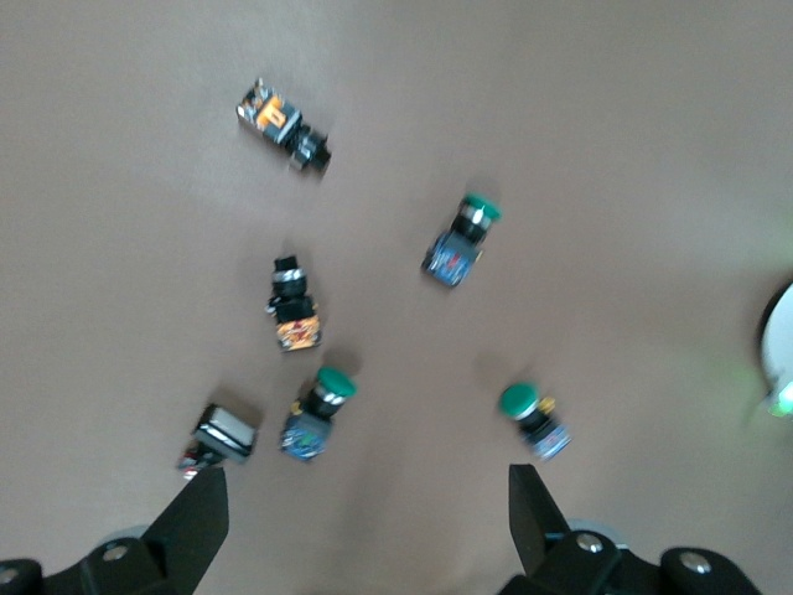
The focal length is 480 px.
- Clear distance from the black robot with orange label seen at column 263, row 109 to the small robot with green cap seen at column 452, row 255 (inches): 4.3
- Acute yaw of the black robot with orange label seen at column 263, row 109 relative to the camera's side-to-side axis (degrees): 39
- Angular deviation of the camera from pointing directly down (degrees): 17
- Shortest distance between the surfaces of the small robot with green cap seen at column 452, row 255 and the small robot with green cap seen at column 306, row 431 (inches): 4.5
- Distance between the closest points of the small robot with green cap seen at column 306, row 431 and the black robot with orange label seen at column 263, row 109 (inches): 6.4
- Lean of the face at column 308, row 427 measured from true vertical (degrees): 83
